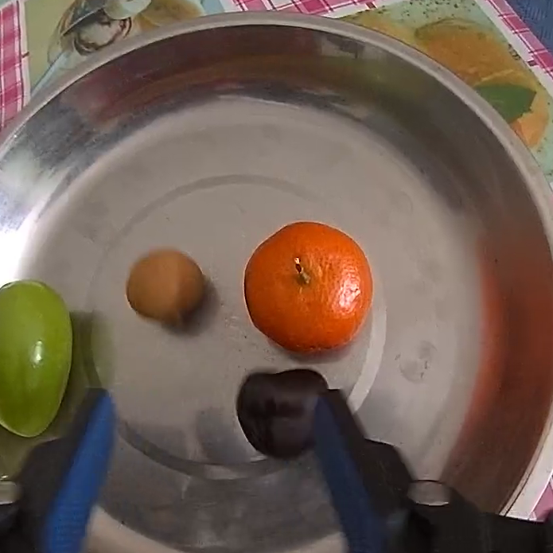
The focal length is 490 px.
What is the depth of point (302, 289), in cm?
13.7
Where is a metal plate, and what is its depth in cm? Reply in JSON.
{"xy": [215, 131], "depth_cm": 20.0}
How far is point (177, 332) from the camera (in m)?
0.179
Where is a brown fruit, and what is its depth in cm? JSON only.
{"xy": [166, 282], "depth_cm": 16.9}
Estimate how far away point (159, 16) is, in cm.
23.8
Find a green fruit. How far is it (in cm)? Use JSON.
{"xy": [25, 325], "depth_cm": 16.0}
